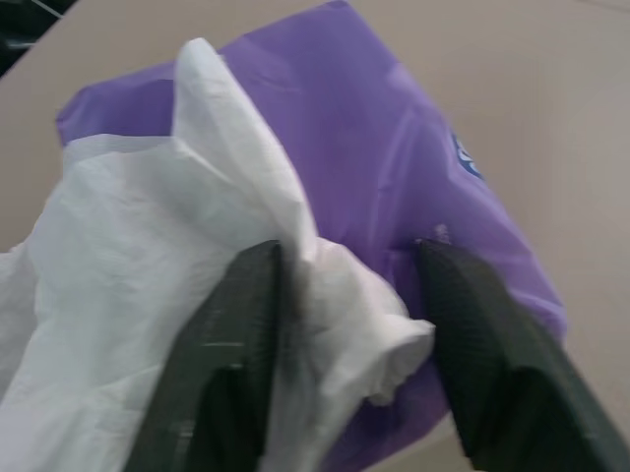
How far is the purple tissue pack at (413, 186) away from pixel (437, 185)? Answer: About 0.6 cm
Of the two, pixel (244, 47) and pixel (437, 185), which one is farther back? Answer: Pixel (244, 47)
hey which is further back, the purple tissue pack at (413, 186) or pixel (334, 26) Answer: Pixel (334, 26)
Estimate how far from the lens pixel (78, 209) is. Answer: About 10.7 cm
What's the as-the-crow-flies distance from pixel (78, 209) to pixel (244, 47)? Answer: About 7.5 cm
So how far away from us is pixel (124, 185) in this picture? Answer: About 10.9 cm
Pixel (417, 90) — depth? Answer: About 11.1 cm
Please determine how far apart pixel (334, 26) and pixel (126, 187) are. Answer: About 8.5 cm
